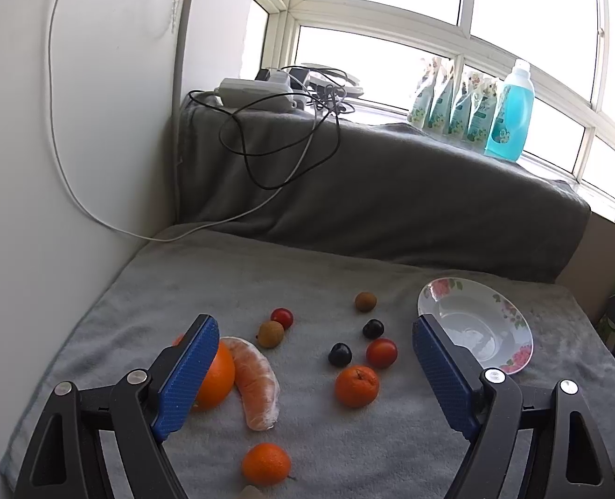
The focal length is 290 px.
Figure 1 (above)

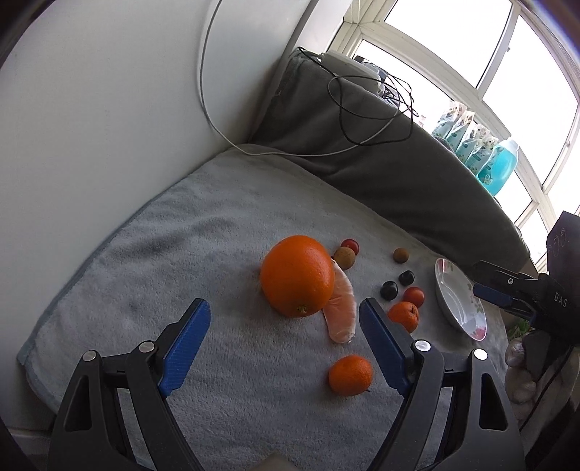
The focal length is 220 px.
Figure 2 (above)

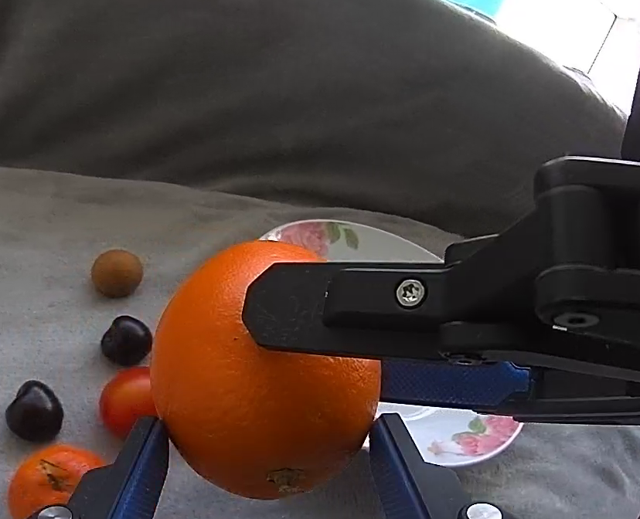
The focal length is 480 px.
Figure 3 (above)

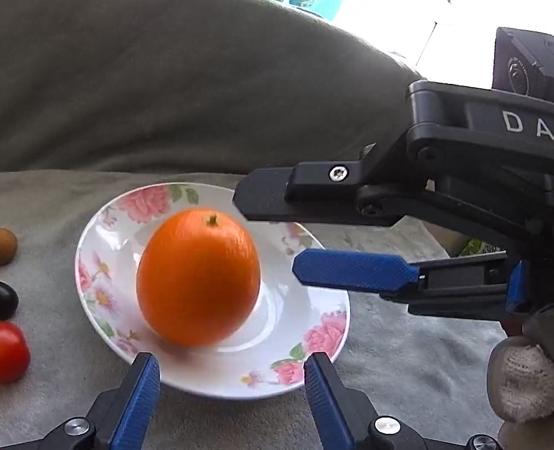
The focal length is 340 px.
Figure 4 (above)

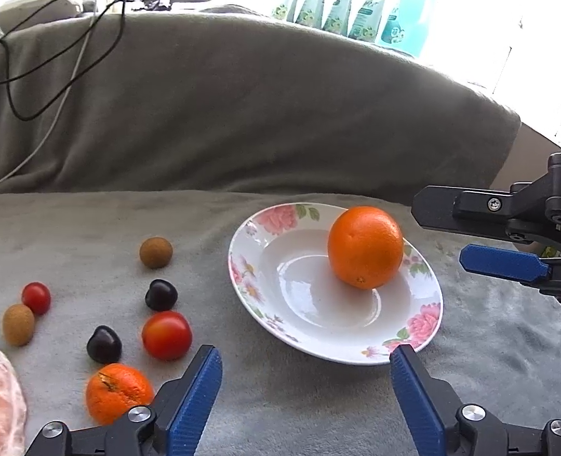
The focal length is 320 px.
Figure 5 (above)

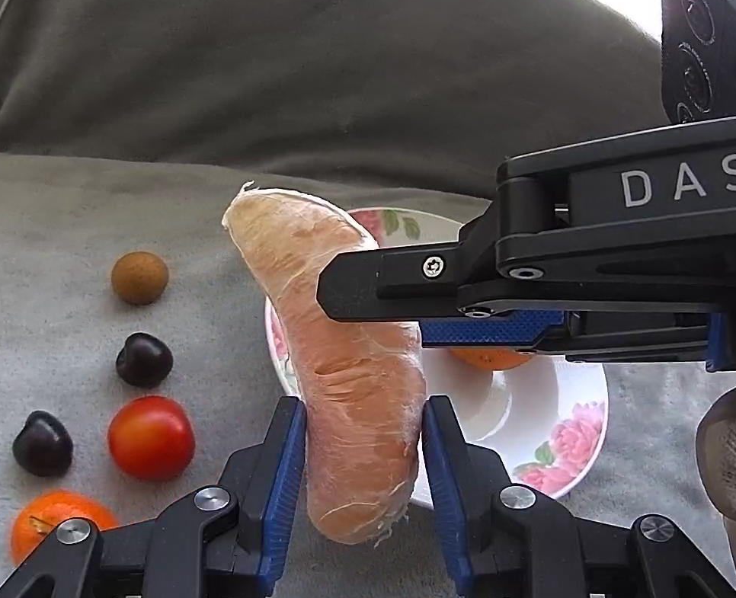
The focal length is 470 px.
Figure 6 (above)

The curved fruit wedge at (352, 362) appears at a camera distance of 0.122 m.
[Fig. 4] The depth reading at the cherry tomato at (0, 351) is 0.116 m.
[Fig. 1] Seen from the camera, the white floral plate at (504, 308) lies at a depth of 0.346 m.
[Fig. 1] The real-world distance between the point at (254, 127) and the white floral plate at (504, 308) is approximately 0.463 m.
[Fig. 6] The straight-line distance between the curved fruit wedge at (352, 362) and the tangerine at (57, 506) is 0.105 m.
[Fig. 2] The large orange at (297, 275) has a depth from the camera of 0.164 m.
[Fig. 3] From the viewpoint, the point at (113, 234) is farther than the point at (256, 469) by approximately 0.168 m.
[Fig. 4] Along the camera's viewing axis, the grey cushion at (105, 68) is 0.261 m out.
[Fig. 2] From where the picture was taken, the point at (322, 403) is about 0.142 m away.
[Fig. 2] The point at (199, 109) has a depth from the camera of 0.214 m.
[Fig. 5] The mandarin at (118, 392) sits 0.136 m from the camera.
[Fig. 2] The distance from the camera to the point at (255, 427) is 0.113 m.
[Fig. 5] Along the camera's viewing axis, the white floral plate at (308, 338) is 0.202 m out.
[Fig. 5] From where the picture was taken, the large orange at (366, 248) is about 0.238 m away.
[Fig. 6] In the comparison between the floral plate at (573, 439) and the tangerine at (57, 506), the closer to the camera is the tangerine.
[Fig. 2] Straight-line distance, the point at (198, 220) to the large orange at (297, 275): 0.125 m.
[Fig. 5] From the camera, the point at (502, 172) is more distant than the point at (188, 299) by 0.224 m.
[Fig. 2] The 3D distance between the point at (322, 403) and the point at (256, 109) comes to 0.451 m.
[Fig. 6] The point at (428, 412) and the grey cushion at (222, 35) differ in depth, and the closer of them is the point at (428, 412).
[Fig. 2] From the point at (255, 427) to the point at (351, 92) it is 0.467 m.
